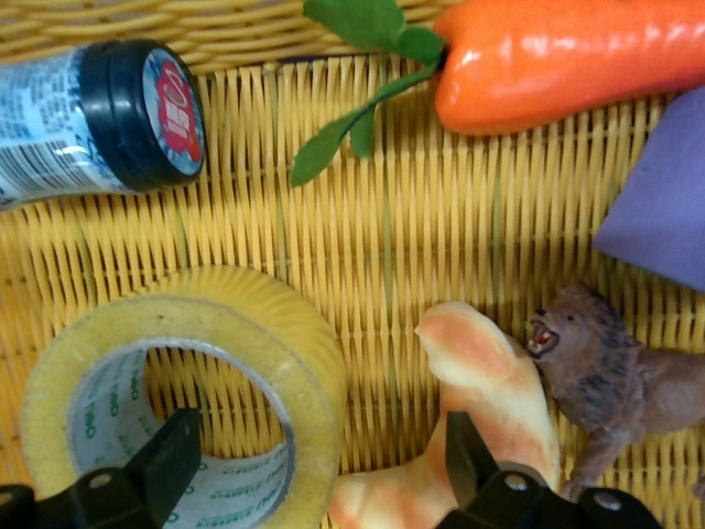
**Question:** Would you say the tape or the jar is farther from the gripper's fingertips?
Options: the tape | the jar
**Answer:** the jar

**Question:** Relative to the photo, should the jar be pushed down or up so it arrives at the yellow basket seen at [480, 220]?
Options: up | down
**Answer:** down

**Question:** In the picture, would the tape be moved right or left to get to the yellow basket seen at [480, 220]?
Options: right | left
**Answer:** right

